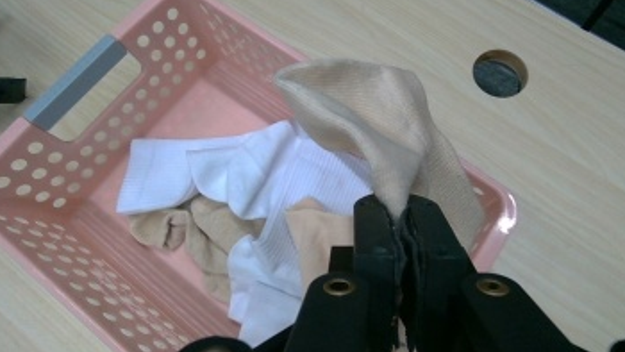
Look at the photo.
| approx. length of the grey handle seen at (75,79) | 3.0 in |
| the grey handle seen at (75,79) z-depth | 10.3 in |
